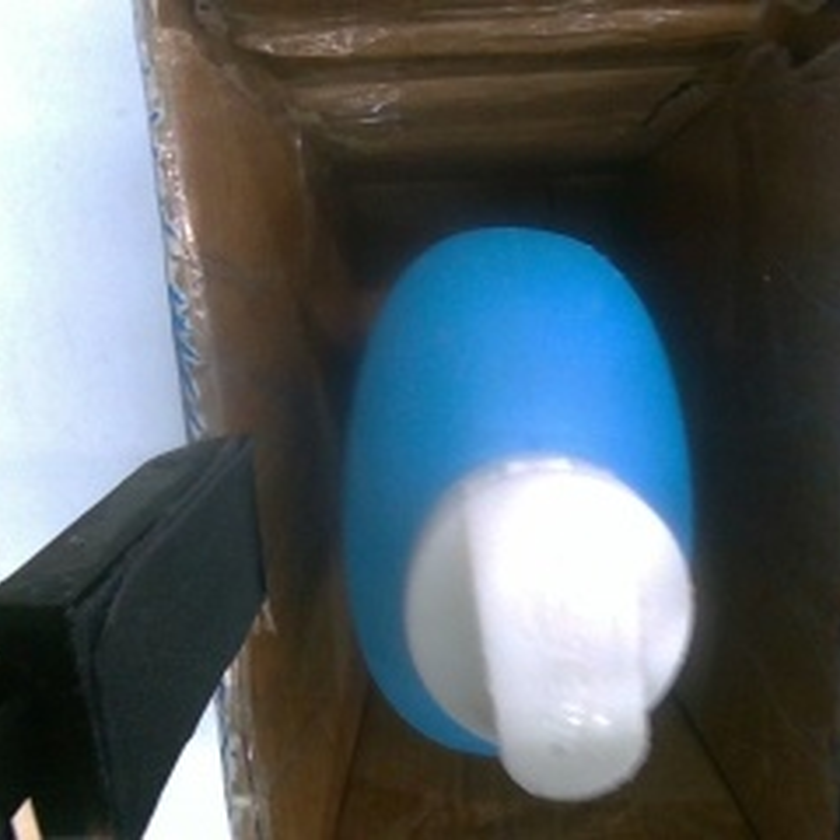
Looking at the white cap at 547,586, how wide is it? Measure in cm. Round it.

3 centimeters wide.

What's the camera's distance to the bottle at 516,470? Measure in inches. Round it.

Looks like 3 inches.

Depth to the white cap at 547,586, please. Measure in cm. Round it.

8 centimeters or so.

